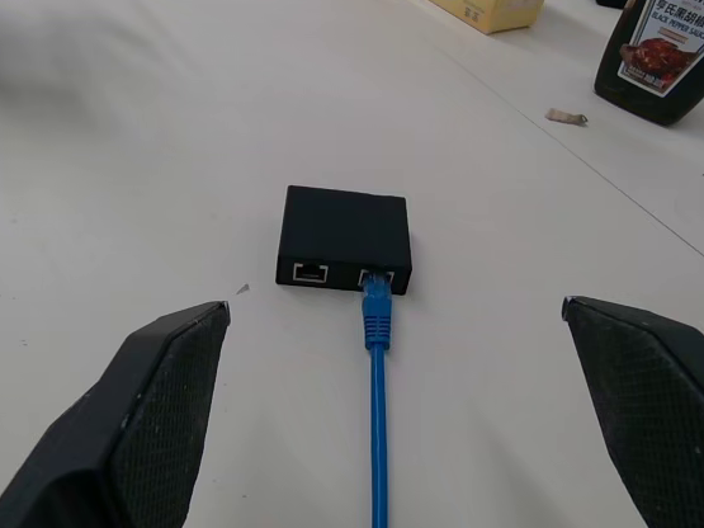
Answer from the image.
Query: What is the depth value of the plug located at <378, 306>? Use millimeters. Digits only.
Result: 197
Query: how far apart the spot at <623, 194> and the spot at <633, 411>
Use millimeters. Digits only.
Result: 259
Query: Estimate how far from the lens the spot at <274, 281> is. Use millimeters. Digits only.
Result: 215
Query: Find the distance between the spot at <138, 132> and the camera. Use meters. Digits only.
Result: 0.268
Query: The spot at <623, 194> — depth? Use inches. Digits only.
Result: 11.8
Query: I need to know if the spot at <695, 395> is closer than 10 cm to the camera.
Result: yes
